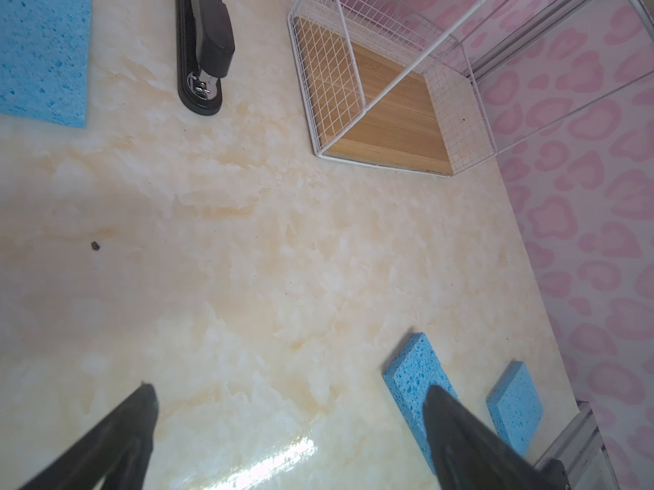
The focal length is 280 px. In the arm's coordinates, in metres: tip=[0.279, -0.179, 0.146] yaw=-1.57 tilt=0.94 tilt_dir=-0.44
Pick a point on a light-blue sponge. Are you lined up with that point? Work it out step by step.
Light-blue sponge: pixel (13, 59)
Where the gripper would land if it went straight down: (188, 375)
Error right in the picture ~ -0.144 m
Error up in the picture ~ 0.193 m
Picture right, in the arm's axes = (cos(yaw), sin(yaw)) = (cos(-1.57), sin(-1.57)) = (0.001, -1.000)
Picture up, in the arm's axes = (-sin(yaw), cos(yaw)) = (1.000, 0.001)
Move = error right * picture right + error up * picture up = -0.144 * (0.001, -1.000) + 0.193 * (1.000, 0.001) = (0.193, 0.144) m
New position = tip + move = (0.279, -0.179) + (0.193, 0.144) = (0.472, -0.035) m
Distance to move = sqrt(0.193**2 + 0.144**2) = 0.241 m
Lined up (within 0.02 m)? 0.241 >= 0.02, so no
